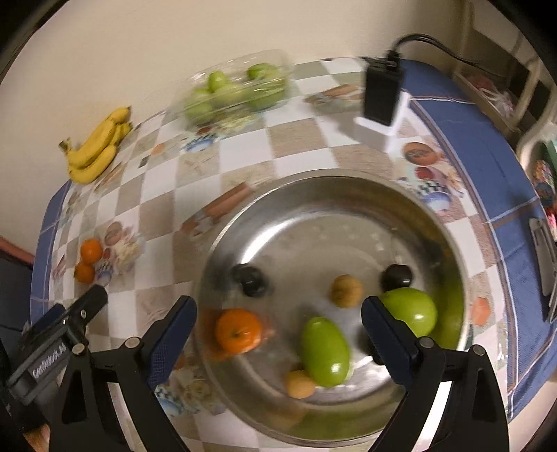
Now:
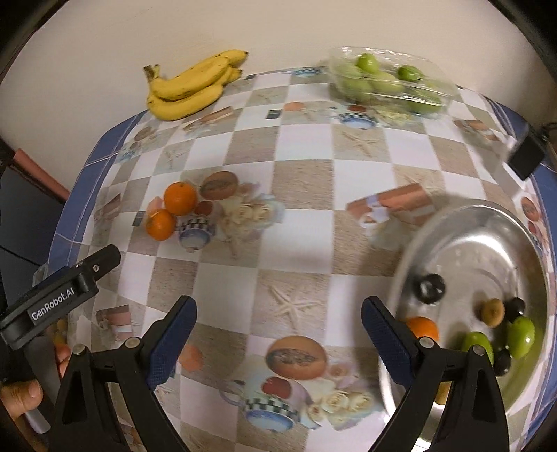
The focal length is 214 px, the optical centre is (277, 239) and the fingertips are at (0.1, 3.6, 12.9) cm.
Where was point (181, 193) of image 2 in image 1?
[90, 247]
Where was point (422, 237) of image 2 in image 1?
[220, 236]
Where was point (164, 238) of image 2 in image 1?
[91, 282]
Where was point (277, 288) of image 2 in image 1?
[146, 302]
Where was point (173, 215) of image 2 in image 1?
[90, 264]
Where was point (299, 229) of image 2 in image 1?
[153, 254]
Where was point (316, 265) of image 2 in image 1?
[164, 279]
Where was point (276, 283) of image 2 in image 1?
[145, 298]
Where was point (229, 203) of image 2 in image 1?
[118, 246]
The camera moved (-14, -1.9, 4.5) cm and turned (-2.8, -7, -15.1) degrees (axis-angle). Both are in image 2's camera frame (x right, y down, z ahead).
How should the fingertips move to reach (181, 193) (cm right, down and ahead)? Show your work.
In image 1: (90, 247)
Lens distortion: too large to triangulate
Depth by eye ≈ 21.4 cm
Right of the camera ≈ -10.5 cm
Down from the camera ≈ -5.0 cm
Offset = (right, down, depth) − fingertips = (-10.5, -5.0, 21.4) − (0.1, 3.6, 12.9) = (-10.6, -8.6, 8.5) cm
Is that point where the fingertips would close? no
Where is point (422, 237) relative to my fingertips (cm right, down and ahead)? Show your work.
In image 1: (220, 236)
Lens distortion: too large to triangulate
Depth by eye ≈ 13.9 cm
Right of the camera ≈ 11.3 cm
Down from the camera ≈ -0.1 cm
Offset = (right, down, depth) − fingertips = (11.3, -0.1, 13.9) − (0.1, 3.6, 12.9) = (11.2, -3.7, 1.0) cm
Is that point where the fingertips would close? no
